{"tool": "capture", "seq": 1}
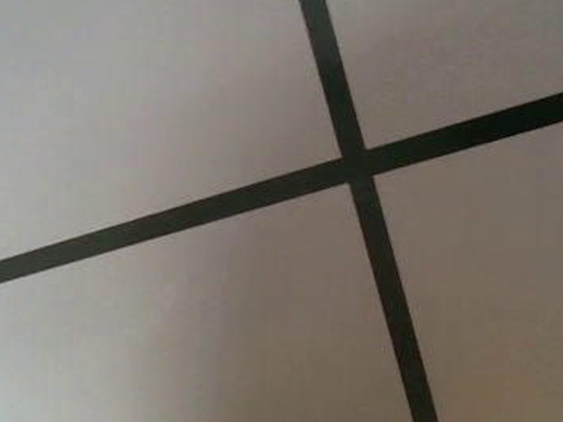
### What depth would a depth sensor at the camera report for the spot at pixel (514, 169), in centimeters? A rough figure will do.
Approximately 9 cm

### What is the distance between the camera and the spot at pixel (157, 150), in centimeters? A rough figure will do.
Approximately 10 cm

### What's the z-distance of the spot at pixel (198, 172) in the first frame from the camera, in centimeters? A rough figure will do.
Approximately 10 cm

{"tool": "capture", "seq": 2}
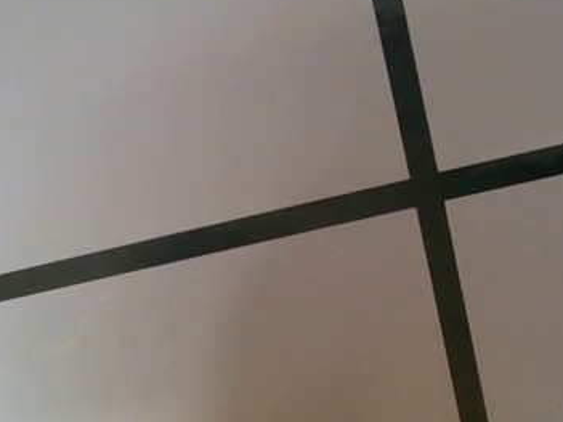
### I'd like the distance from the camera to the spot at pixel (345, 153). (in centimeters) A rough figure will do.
Approximately 9 cm

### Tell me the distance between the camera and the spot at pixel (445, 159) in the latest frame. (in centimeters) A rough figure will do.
Approximately 9 cm

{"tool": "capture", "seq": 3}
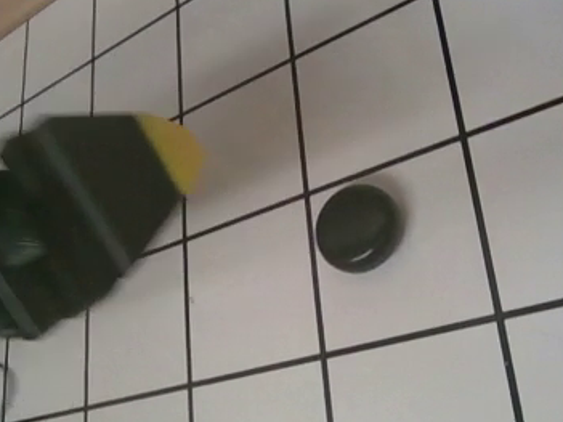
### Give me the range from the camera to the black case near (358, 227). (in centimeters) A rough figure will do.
Approximately 34 cm

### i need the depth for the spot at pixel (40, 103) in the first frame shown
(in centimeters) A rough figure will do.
Approximately 11 cm

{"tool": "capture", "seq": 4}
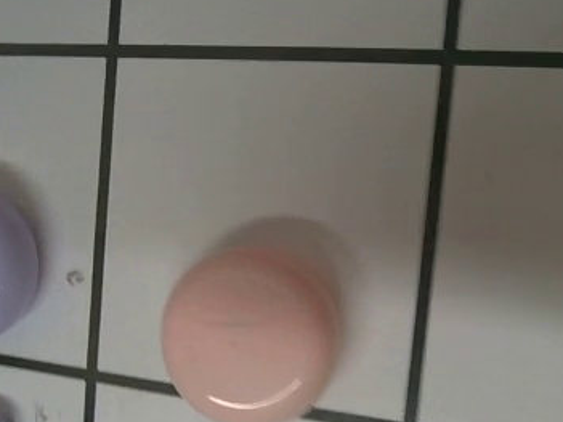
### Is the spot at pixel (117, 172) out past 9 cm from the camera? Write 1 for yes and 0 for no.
1

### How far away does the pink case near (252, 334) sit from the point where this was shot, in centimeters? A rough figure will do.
Approximately 16 cm

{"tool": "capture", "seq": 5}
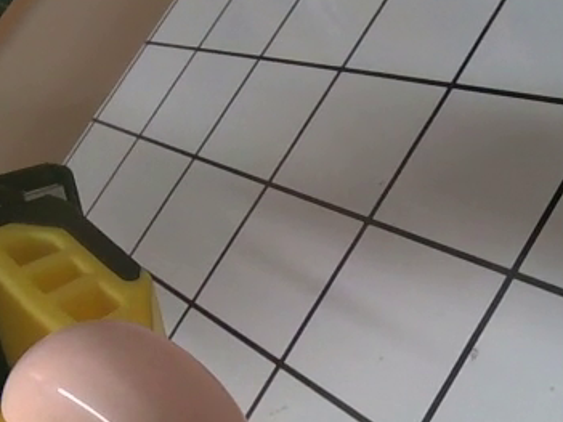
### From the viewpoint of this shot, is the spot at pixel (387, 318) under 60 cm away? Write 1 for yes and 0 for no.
1

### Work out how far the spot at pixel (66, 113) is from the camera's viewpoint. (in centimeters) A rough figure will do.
Approximately 72 cm

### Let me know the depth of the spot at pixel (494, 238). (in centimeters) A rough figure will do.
Approximately 32 cm

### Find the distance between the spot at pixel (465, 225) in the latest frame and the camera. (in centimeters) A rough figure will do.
Approximately 34 cm

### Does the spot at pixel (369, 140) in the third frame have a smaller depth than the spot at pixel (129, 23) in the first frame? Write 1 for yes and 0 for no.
0

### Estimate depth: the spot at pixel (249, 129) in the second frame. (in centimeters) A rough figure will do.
Approximately 9 cm

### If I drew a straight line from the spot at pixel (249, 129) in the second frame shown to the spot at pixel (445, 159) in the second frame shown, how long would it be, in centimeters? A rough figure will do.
Approximately 3 cm

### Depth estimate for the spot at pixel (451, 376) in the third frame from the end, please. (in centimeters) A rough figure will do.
Approximately 30 cm

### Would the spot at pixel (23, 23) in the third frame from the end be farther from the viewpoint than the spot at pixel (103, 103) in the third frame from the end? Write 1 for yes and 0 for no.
1

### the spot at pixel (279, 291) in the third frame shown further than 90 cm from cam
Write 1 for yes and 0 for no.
0

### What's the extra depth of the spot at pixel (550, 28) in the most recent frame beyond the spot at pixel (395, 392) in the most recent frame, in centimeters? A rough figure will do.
Approximately 6 cm

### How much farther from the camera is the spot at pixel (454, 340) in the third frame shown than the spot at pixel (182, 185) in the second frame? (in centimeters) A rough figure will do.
22 cm

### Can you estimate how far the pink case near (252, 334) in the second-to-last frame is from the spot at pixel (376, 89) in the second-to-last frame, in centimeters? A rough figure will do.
Approximately 7 cm

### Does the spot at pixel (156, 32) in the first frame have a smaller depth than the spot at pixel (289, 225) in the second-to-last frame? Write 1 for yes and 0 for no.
1

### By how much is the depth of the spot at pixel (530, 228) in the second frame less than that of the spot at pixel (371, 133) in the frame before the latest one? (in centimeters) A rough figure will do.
9 cm

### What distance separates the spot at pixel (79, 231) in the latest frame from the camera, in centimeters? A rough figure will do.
Approximately 15 cm

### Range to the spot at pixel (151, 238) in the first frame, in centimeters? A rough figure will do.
Approximately 11 cm

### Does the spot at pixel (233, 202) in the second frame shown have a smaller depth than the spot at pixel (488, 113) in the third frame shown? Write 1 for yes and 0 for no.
1

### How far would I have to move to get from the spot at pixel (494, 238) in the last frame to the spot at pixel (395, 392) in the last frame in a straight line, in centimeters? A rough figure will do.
Approximately 9 cm

